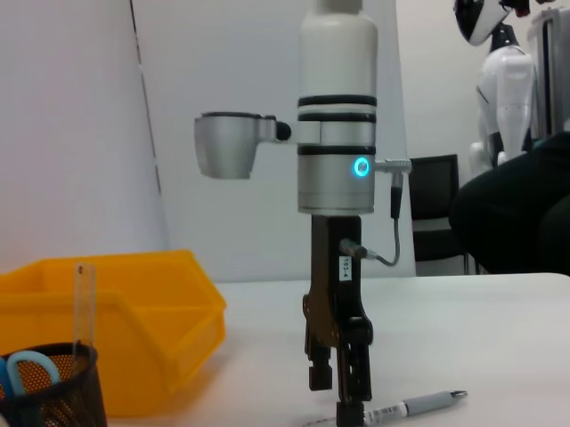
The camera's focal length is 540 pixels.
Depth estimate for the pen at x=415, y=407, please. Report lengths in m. 0.427m or so.
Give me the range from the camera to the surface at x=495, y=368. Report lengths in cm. Somewhere near 49.2cm.
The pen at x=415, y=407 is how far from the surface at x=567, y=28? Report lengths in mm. I get 1738mm.
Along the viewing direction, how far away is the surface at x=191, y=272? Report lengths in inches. About 22.2in from the camera.
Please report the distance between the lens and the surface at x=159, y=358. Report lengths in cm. I'd say 44.3cm.
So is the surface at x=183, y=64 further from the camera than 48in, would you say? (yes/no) No
